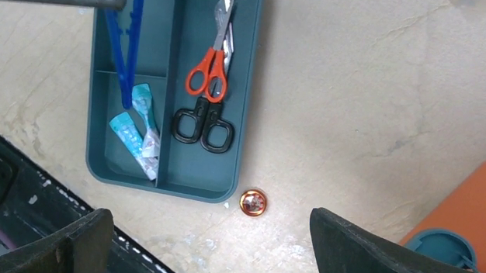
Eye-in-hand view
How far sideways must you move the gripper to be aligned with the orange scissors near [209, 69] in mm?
Close to 3 mm left.
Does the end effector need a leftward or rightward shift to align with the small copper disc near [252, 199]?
Confirmed: right.
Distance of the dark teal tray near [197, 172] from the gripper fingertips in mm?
193 mm, roughly.
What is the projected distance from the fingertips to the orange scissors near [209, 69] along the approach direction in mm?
Around 196 mm to go.
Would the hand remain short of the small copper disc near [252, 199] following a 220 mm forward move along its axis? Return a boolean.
false
